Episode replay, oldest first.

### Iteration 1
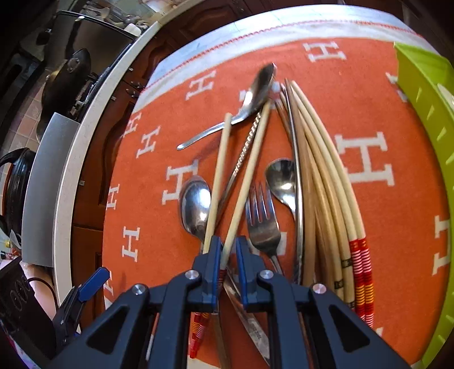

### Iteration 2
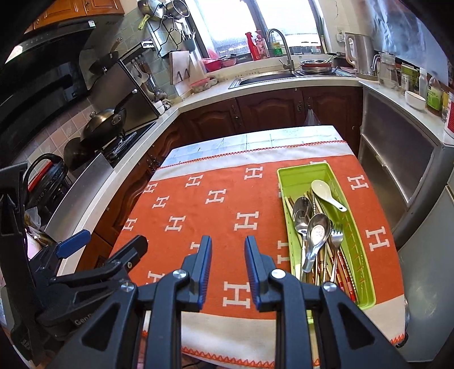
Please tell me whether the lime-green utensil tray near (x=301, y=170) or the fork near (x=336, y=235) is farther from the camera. The lime-green utensil tray
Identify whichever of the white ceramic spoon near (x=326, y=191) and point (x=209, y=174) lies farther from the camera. Point (x=209, y=174)
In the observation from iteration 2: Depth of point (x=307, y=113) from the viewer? 81.8cm
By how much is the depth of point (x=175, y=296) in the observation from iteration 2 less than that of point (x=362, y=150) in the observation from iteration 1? 3.2cm
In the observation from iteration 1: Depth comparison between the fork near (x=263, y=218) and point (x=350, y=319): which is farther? The fork near (x=263, y=218)
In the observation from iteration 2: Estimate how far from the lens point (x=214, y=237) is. 34.6cm
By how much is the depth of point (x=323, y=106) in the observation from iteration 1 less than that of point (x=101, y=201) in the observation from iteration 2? 32.4cm
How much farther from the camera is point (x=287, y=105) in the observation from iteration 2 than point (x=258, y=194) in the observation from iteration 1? 68.9cm
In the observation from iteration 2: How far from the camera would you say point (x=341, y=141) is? 43.1cm
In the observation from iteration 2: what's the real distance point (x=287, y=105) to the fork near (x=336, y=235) 81.4cm
